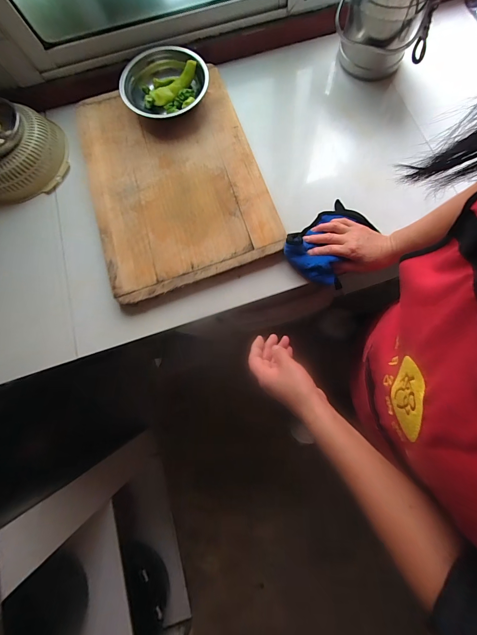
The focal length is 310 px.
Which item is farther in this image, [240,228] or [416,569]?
[240,228]

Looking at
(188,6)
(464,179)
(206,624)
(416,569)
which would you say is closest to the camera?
(416,569)

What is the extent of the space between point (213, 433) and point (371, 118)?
1271 mm

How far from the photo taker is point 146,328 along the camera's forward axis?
1.961ft

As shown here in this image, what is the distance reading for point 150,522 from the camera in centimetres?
129.9

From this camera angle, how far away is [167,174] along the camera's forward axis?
23.59 inches

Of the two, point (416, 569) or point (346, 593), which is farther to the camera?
point (346, 593)

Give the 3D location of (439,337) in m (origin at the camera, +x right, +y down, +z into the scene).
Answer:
(0.169, 0.012, 0.250)

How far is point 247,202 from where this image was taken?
0.57 m

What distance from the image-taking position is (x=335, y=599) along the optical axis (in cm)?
143.9

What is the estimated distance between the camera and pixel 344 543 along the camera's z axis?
4.765 feet

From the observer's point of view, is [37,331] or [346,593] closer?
[37,331]

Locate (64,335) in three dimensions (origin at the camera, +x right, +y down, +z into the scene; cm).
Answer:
(-31.9, 1.8, 61.7)

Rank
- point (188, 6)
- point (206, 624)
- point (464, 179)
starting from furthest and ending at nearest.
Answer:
point (206, 624)
point (464, 179)
point (188, 6)

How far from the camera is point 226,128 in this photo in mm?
599

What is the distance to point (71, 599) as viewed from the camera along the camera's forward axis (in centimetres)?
95.9

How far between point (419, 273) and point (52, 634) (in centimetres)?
116.0

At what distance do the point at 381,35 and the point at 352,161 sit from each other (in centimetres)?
28.6

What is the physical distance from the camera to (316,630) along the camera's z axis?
141.8 cm

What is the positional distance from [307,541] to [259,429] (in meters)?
0.48

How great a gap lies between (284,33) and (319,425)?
855mm

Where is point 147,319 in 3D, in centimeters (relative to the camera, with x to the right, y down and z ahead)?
(-16.6, -1.2, 60.2)

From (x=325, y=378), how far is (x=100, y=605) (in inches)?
35.73
